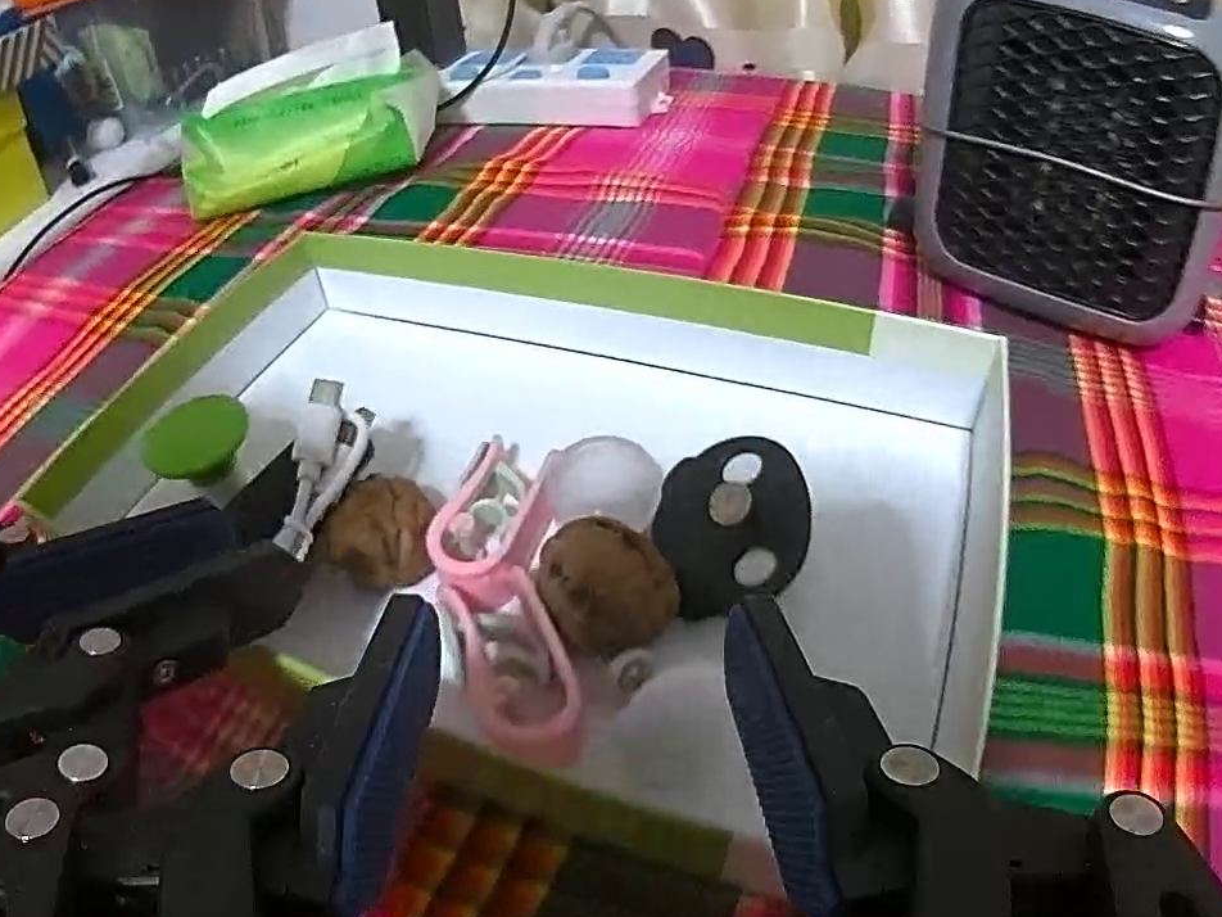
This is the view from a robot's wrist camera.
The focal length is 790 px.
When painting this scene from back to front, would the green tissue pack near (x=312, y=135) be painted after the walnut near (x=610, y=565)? no
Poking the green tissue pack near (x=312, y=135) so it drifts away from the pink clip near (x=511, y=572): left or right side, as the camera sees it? right
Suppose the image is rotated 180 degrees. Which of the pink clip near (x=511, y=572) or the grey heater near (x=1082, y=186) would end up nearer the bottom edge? the grey heater
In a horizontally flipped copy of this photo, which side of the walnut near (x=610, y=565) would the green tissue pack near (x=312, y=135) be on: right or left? right
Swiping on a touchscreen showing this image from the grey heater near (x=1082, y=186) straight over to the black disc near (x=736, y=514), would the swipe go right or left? left
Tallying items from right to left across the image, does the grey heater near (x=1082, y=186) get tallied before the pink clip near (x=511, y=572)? yes
